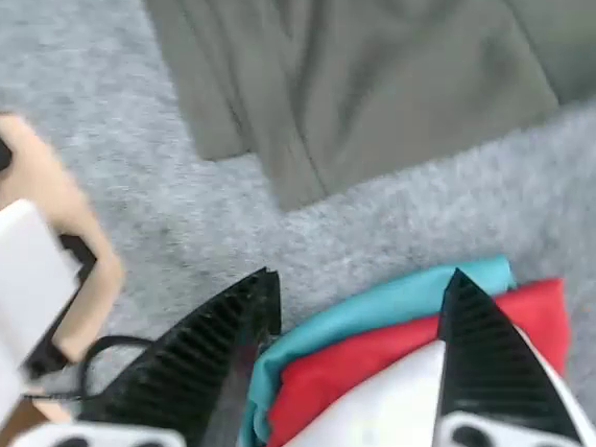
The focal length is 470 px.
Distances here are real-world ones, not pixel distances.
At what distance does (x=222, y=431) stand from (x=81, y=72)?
13.8 cm

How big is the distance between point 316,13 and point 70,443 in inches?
5.59

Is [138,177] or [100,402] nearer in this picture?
[100,402]

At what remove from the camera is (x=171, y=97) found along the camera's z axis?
17.5 cm

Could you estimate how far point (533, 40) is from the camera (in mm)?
163

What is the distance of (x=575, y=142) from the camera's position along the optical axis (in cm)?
17.8

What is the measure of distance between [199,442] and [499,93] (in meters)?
0.15

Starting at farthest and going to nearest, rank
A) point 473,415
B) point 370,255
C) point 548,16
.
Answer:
point 370,255 > point 548,16 > point 473,415

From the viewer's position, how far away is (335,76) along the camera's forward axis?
16.9 cm

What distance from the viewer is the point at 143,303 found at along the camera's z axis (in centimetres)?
21.7

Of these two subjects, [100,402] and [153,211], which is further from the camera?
[153,211]

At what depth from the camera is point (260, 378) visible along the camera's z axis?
199mm

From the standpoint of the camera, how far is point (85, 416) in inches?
3.21

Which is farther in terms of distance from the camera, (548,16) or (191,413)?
(548,16)

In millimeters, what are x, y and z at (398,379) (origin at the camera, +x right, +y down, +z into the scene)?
(35, 54, 165)

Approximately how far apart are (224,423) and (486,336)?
0.190 ft

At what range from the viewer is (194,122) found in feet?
0.59

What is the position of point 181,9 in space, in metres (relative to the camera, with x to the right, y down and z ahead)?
(-0.039, -0.072, 0.161)

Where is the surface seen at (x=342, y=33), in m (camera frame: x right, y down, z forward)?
(0.015, -0.065, 0.163)

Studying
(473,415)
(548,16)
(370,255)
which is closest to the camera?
(473,415)

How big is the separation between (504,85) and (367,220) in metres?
0.07

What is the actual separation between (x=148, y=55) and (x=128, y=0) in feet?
0.06

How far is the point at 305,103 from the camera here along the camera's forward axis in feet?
0.57
